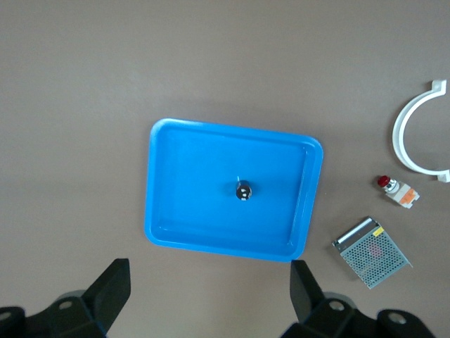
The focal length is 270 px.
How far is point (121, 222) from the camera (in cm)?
59.2
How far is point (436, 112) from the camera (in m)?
0.531
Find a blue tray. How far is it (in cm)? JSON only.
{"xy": [199, 160], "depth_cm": 55.9}
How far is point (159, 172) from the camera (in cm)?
55.4
